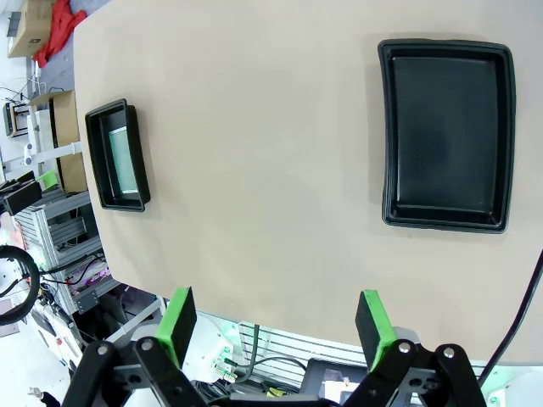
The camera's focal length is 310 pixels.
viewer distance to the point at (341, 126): 12.8 inches
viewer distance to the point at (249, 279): 17.9 inches
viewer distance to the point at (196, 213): 18.1 inches
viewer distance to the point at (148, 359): 3.1 inches
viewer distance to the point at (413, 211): 12.0 inches
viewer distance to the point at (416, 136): 11.4 inches
